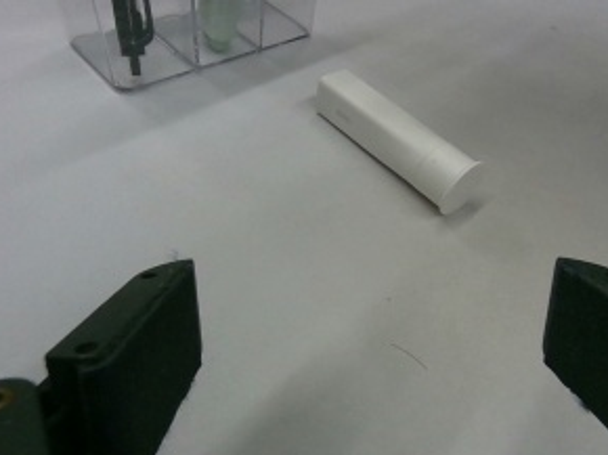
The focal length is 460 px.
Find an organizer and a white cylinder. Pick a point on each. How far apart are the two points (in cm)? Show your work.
Organizer: pixel (147, 40), depth ≈ 20.9 cm
White cylinder: pixel (424, 160), depth ≈ 19.2 cm
Difference across the image ≈ 13.8 cm
Depth difference = 20.9 - 19.2 = 1.7 cm
Distance = √(difference across the image² + depth difference²) = √(13.8² + 1.7²) = 13.9 cm
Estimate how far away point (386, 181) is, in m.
0.211
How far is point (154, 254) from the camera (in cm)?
16.6
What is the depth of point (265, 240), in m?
0.178
